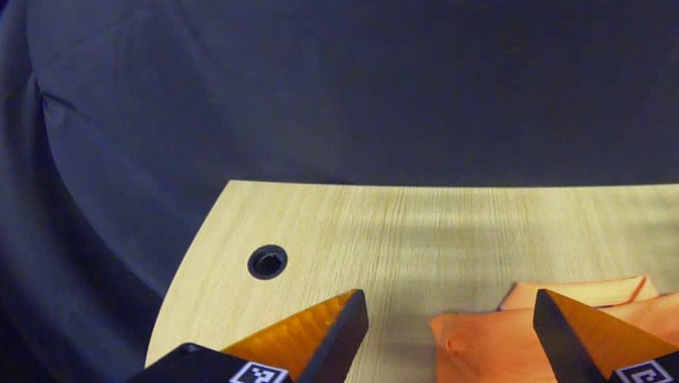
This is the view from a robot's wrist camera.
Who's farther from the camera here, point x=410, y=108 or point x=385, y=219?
Depth comparison of point x=410, y=108 and point x=385, y=219: the farther is point x=385, y=219.
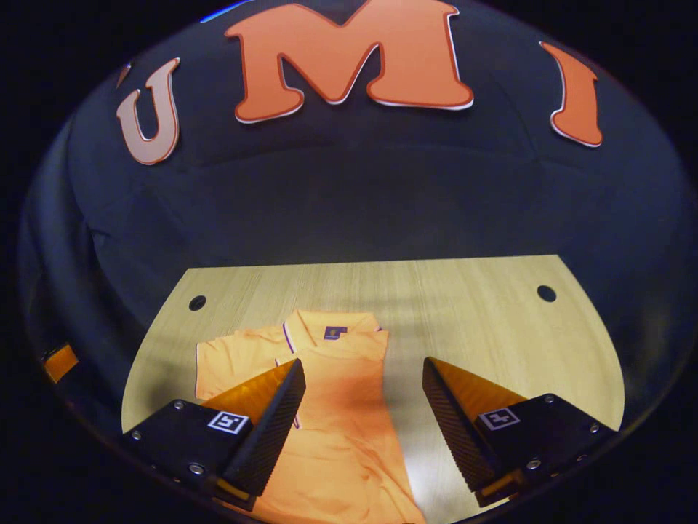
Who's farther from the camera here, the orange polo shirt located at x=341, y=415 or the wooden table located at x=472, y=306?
Depth comparison of the orange polo shirt located at x=341, y=415 and the wooden table located at x=472, y=306: the farther is the wooden table.
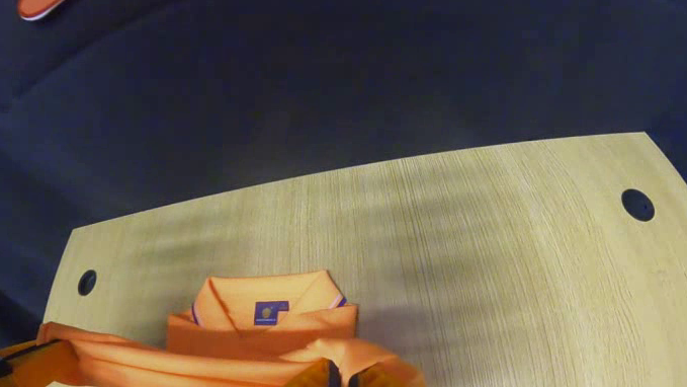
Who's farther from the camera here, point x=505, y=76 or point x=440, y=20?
Depth comparison of point x=505, y=76 and point x=440, y=20: the farther is point x=505, y=76.
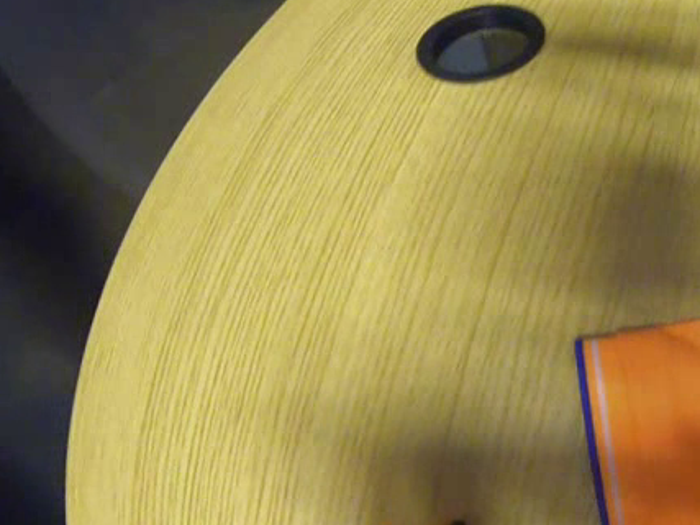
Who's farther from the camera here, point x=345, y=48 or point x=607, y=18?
Depth comparison of point x=345, y=48 and point x=607, y=18: the farther is point x=345, y=48.
